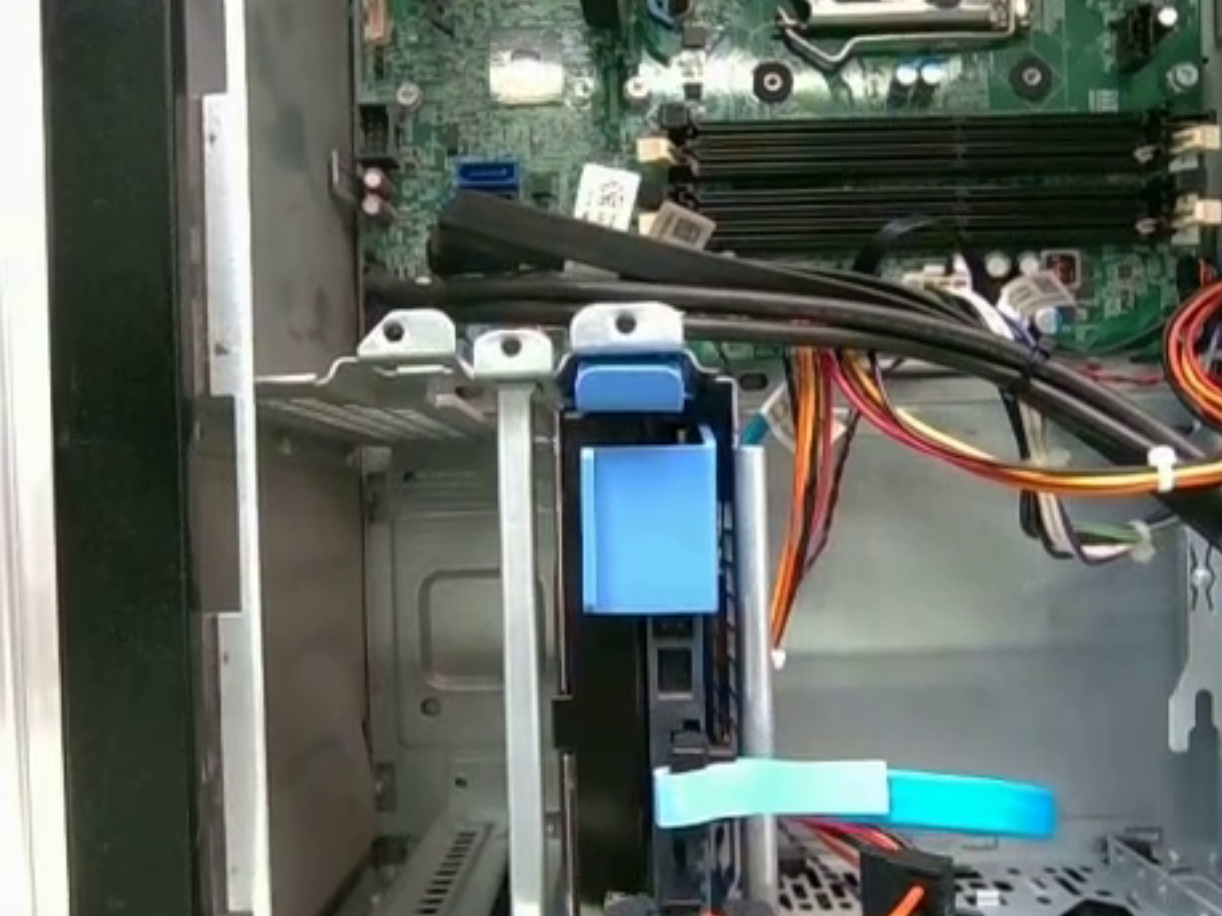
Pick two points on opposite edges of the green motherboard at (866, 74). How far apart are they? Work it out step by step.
Physical size: about 24.2 cm
Endpoints: (360, 74), (1199, 74)
Size in the image = 1199 - 360 = 839 px
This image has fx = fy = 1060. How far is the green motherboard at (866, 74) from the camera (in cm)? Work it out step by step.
Depth = focal length * physical size / size in the image = 1060 * 24.2 / 839 = 30.6 cm
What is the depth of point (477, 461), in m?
0.318
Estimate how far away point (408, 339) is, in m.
0.163
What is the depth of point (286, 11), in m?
0.251
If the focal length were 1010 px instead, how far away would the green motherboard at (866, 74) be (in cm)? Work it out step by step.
Depth = focal length * physical size / size in the image = 1010 * 24.2 / 839 = 29.1 cm
